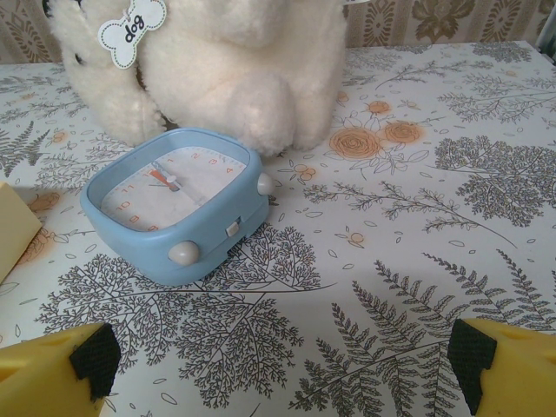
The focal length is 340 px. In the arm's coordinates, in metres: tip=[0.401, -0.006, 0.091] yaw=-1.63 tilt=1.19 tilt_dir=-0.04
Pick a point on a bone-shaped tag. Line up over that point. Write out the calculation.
Bone-shaped tag: pixel (120, 35)
Where the gripper would land: (292, 407)
Gap right in the image ~ -0.103 m
Gap up in the image ~ 0.196 m
Image right, in the arm's axes = (cos(yaw), sin(yaw)) = (cos(-1.63), sin(-1.63)) = (-0.059, -0.998)
Image up, in the arm's axes = (-sin(yaw), cos(yaw)) = (0.998, -0.059)
Move = gap right * image right + gap up * image up = -0.103 * (-0.059, -0.998) + 0.196 * (0.998, -0.059) = (0.202, 0.091) m
Target = tip + move = (0.401, -0.006) + (0.202, 0.091) = (0.603, 0.085) m
Length of the move = sqrt(0.202**2 + 0.091**2) = 0.222 m
Lined up to begin with (within 0.02 m)? 0.222 >= 0.02, so no
